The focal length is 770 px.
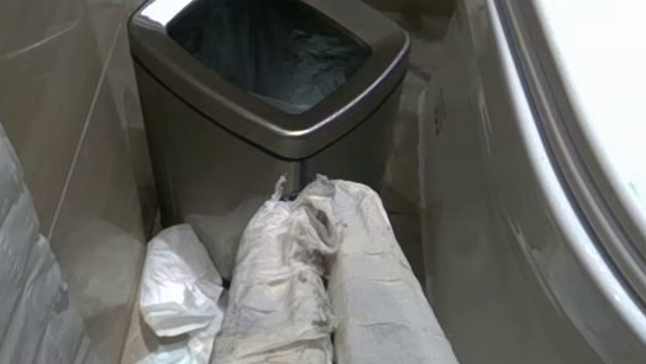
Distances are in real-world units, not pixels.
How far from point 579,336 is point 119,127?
0.484 metres

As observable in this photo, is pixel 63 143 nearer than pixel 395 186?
Yes

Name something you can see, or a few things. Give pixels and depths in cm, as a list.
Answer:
- toilet bowl (548, 318): 47.7 cm
- steel bin (265, 57): 79.6 cm

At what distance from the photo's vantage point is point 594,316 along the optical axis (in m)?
0.416

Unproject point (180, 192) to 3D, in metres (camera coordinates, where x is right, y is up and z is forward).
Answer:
(-0.153, -0.011, 0.801)

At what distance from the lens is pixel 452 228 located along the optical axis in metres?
0.726

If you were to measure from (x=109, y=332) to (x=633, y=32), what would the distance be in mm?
542

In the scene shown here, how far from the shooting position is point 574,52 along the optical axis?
0.455 meters

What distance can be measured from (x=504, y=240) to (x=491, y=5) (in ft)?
0.517

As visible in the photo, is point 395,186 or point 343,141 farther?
point 395,186

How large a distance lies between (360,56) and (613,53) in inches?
11.71

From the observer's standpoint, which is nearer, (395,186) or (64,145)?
(64,145)

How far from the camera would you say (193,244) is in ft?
2.811

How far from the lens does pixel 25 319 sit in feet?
0.911

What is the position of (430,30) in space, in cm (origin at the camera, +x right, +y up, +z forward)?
(15.6, 22.4, 118.6)

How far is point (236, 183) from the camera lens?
705 millimetres

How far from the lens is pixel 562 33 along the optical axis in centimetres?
46.4

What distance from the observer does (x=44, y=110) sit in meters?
0.528
